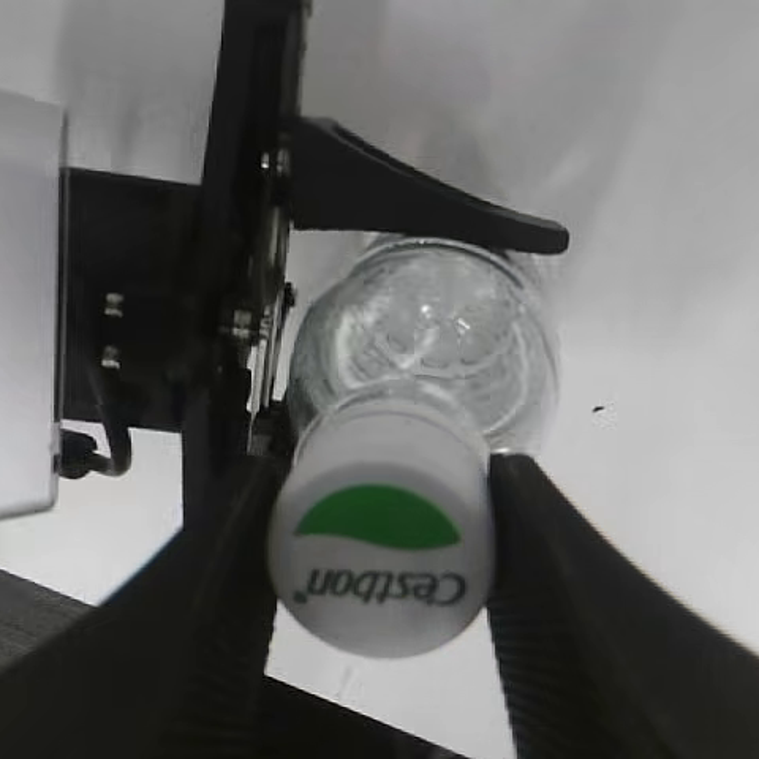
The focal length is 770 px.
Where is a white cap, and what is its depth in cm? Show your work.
Pixel: (381, 547)
Endpoints: (373, 398), (386, 659)
Span in the image = √((386 − 373)² + (659 − 398)²) = 261 px
True span ≈ 3.6 cm
Depth = focal length × true span ÷ span in the image = 770 × 3.6 ÷ 261 = 10.6 cm
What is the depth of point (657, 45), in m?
0.24
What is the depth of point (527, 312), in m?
0.17
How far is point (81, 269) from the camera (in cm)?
17.1
